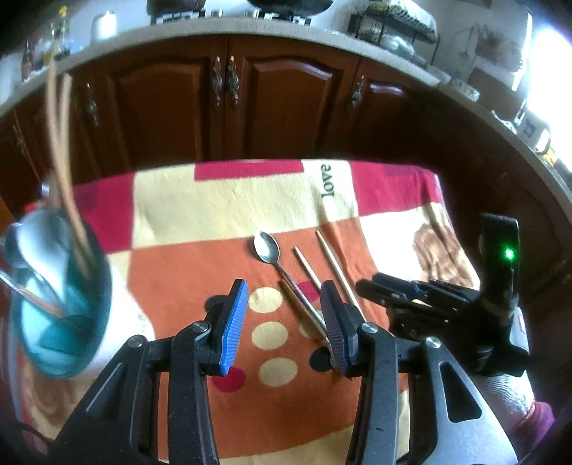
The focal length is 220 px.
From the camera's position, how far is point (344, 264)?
28.8cm

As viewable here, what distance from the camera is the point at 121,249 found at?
0.243 meters

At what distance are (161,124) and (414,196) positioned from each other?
2.276ft

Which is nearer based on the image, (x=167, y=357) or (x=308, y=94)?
(x=167, y=357)

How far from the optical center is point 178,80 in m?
0.443

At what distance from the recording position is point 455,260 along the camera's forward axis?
32.0 centimetres

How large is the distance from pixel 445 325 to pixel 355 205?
0.824ft

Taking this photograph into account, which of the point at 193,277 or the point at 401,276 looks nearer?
the point at 193,277

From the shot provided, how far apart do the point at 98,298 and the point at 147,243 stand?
0.174 meters

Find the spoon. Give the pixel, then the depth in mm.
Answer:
(266,247), 280 mm

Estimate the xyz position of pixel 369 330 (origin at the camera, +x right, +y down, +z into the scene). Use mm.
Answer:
(34, 37, 74)

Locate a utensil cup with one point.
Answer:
(60, 304)

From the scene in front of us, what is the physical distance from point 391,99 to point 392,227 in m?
0.604

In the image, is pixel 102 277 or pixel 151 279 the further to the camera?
pixel 151 279

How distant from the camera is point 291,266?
278 mm

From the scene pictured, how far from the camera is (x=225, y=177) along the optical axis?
0.966 feet

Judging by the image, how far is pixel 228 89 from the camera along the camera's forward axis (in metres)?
0.512

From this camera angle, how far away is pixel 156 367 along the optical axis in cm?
6.2

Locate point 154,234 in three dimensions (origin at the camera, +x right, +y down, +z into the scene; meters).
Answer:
(-0.174, 0.001, 0.265)
